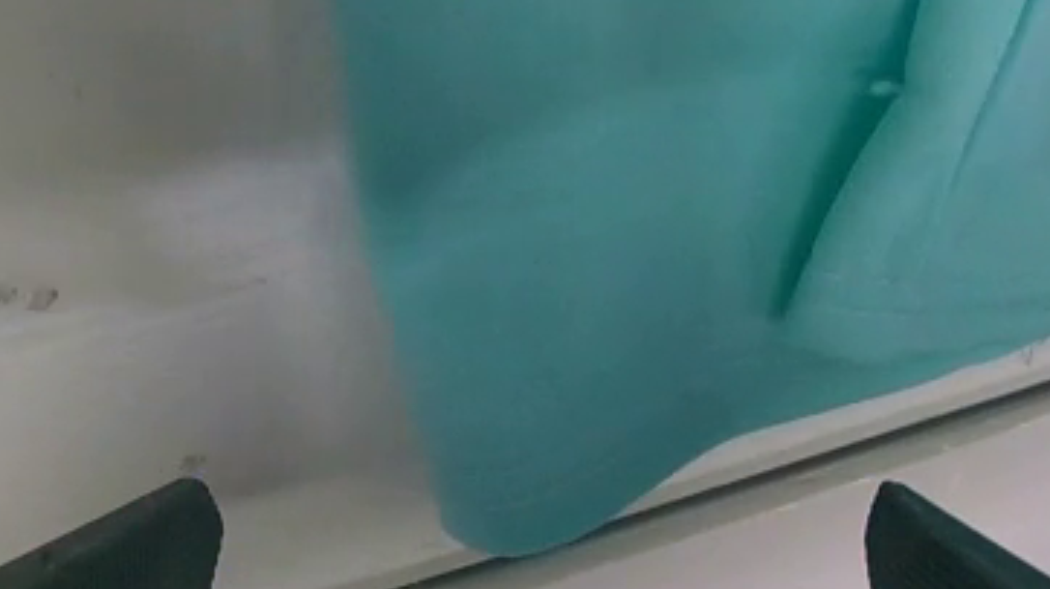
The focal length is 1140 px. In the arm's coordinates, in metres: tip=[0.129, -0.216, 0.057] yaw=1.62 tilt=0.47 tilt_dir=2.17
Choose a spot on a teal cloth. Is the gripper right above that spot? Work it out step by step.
Teal cloth: at (842, 30)
Spot straight below the gripper: (430, 311)
Offset right in the picture ≈ 0.070 m
Offset up in the picture ≈ 0.038 m
Picture right, in the arm's axes = (cos(yaw), sin(yaw)) = (cos(1.62), sin(1.62)) = (-0.049, 0.999)
Picture up, in the arm's axes = (-sin(yaw), cos(yaw)) = (-0.999, -0.049)
Move = offset right × picture right + offset up × picture up = 0.070 × (-0.049, 0.999) + 0.038 × (-0.999, -0.049) = (-0.041, 0.068) m
Goal = tip + move = (0.129, -0.216) + (-0.041, 0.068) = (0.088, -0.148) m
Distance to move = √((-0.041)² + 0.068²) = 0.079 m
Lined up (within 0.02 m)? 0.079 ≥ 0.02, so no
